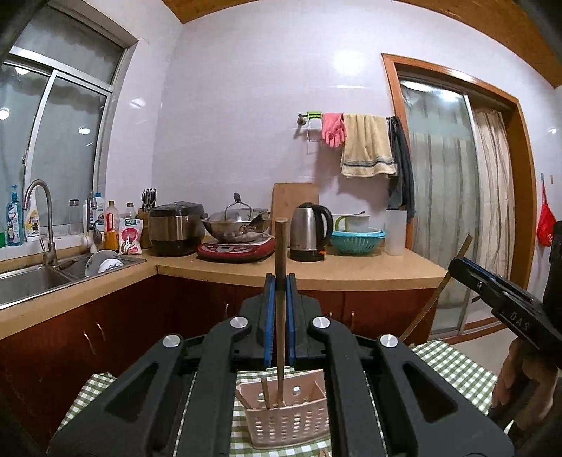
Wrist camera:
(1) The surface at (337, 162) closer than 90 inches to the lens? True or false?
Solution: true
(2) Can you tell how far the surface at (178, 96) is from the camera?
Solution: about 52.2 inches
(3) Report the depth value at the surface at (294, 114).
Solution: about 46.7 inches
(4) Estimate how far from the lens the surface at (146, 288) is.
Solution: about 27.9 inches
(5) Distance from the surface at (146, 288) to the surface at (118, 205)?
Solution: about 29.6 inches
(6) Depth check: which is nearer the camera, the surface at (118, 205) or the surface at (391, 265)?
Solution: the surface at (391, 265)
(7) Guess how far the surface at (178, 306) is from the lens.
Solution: about 30.6 inches
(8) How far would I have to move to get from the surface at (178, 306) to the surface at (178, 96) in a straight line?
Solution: about 59.2 inches
